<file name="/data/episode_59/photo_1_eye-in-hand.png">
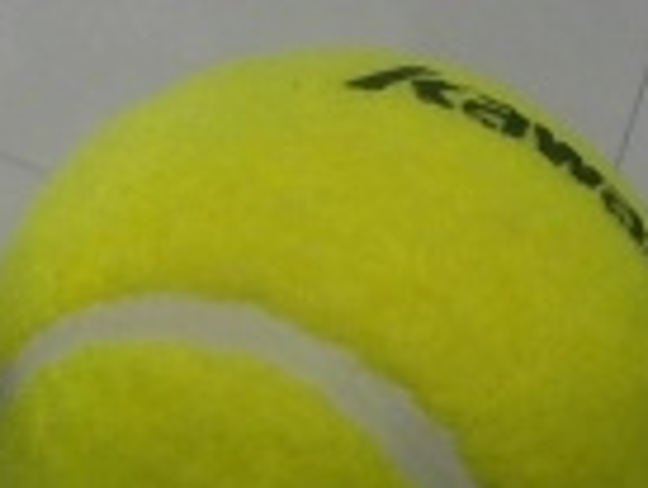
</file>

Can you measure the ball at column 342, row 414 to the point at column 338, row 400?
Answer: ~0.001 meters
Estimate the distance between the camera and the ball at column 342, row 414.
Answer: ~0.066 meters
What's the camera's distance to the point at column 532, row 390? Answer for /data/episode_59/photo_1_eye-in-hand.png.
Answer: ~0.069 meters
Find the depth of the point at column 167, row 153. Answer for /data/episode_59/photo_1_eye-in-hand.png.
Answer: ~0.078 meters
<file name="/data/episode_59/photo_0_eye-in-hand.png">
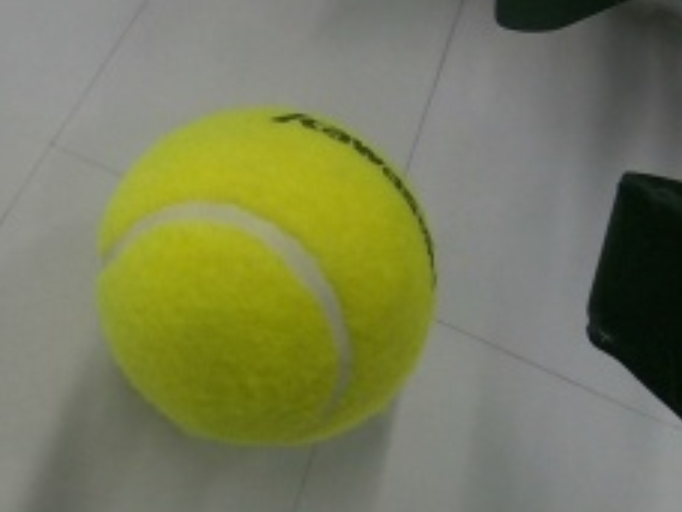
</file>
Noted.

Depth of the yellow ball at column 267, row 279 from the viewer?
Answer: ~0.101 meters
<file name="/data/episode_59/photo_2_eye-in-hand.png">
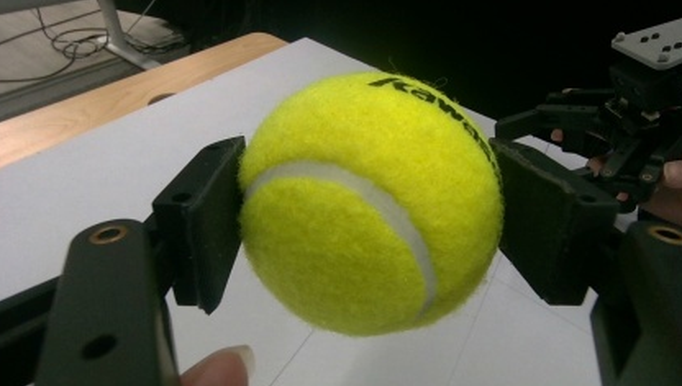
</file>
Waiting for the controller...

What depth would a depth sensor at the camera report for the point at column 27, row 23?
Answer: ~1.900 meters
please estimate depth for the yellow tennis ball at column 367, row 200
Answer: ~0.073 meters
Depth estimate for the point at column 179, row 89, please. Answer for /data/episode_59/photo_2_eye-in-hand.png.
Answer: ~0.467 meters
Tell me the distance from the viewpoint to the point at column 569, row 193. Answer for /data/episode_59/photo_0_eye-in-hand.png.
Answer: ~0.216 meters
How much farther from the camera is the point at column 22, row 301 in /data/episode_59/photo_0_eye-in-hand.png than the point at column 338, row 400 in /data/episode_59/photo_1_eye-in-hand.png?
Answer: 0.079 meters
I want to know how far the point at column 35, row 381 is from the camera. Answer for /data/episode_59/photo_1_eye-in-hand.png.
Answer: ~0.074 meters
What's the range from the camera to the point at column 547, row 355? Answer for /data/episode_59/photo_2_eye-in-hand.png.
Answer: ~0.256 meters
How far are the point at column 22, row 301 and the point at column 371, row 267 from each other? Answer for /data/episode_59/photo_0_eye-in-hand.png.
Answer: ~0.089 meters
